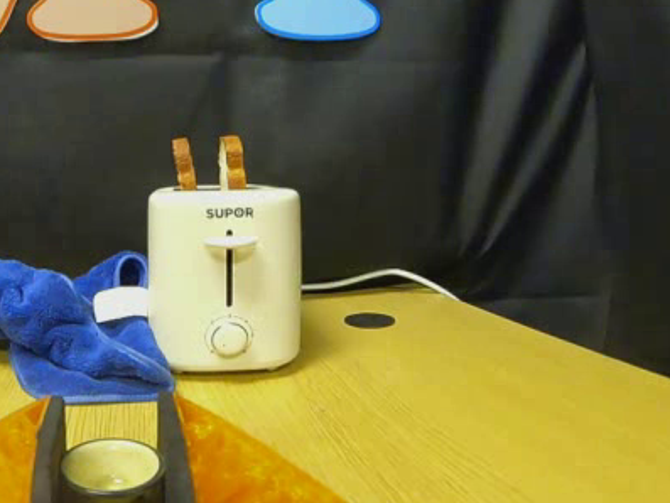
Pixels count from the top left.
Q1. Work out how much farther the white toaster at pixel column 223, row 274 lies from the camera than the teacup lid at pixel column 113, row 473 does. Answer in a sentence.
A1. It's 30.5cm farther away.

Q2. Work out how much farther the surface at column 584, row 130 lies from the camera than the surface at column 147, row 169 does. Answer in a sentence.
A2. It's 11.2cm farther away.

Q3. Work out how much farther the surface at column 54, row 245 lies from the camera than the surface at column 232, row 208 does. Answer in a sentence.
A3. It's 17.8cm farther away.

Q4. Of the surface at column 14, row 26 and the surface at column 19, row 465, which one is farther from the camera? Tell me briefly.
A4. Looks like the surface at column 14, row 26.

